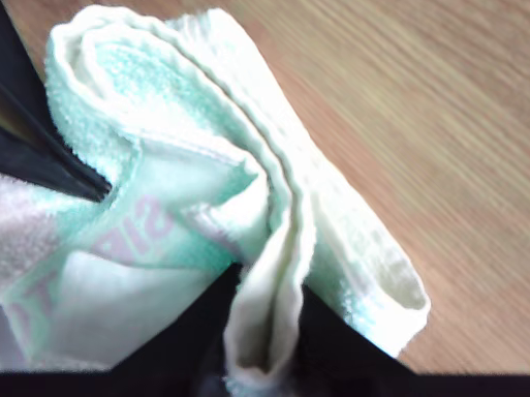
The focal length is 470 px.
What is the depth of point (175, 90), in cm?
12.3
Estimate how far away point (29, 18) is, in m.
0.19
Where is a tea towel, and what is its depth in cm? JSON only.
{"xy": [213, 127], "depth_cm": 12.3}
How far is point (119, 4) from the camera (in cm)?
17.1
